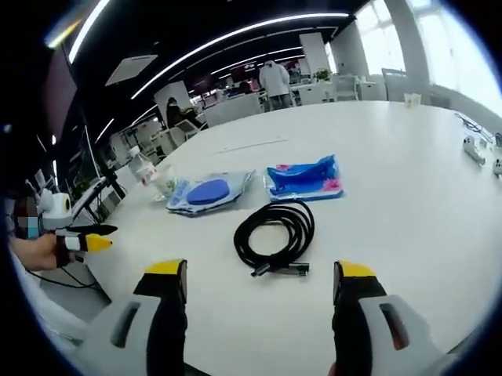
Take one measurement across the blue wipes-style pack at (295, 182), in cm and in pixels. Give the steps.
Real span ≈ 13.1 cm
Edges: (268, 188), (339, 175)
Span in pixels = sqrt((339 - 268)^2 + (188 - 175)^2) = 72 px
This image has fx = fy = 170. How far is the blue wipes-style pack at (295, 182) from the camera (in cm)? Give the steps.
Distance = focal length * real span / span in pixels = 170 * 13.1 / 72 = 30.9 cm
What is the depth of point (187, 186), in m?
0.41
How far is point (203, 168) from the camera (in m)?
0.51
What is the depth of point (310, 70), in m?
4.04
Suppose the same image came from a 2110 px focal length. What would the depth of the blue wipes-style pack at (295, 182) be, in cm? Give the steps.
Distance = focal length * real span / span in pixels = 2110 * 13.1 / 72 = 383.9 cm
